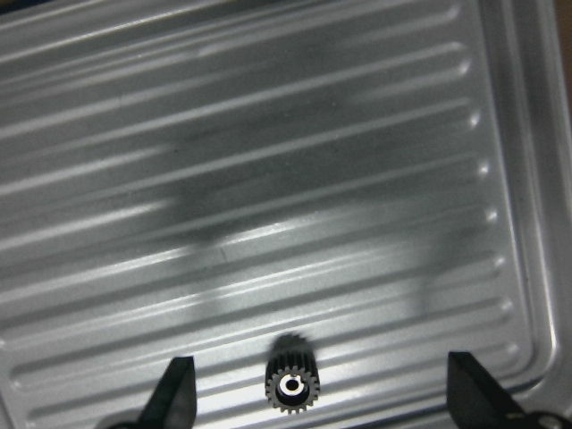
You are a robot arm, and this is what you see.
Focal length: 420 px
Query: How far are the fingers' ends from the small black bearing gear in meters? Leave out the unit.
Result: 0.013
